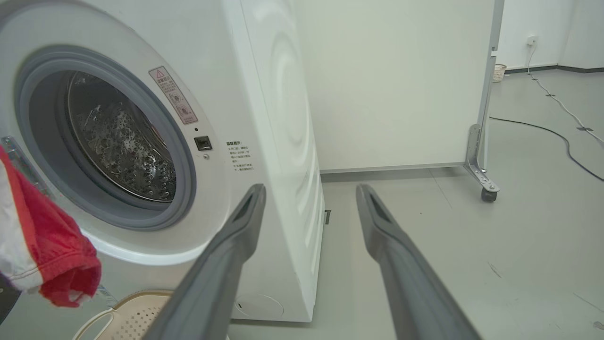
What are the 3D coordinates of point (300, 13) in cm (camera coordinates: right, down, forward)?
(-0.7, -45.1, 66.8)

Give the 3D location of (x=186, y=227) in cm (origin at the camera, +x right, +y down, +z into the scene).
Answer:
(-20.2, 10.4, 39.8)

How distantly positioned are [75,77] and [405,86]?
801 millimetres

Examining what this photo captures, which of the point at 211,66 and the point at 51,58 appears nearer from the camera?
the point at 211,66

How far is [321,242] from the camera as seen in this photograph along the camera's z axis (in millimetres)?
661

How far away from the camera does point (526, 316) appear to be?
429 mm

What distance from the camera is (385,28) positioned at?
654mm

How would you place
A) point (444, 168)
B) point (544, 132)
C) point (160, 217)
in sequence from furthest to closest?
point (544, 132) > point (444, 168) > point (160, 217)

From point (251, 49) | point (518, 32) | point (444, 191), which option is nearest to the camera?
point (251, 49)

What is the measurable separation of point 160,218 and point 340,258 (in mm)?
454

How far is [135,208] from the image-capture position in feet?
1.458

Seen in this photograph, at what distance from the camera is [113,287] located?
495mm

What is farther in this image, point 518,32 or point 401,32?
point 518,32

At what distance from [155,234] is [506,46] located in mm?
2969

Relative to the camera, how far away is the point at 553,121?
113.9 cm

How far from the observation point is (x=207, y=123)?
29.7cm

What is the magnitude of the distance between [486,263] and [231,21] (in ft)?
2.353

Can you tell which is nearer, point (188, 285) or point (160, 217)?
point (188, 285)

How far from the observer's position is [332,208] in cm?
83.2

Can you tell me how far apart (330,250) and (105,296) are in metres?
0.567

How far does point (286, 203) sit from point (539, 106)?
1788 mm

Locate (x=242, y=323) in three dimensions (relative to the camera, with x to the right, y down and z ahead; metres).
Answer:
(-0.134, 0.349, 0.510)

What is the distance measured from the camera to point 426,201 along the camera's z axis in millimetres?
783
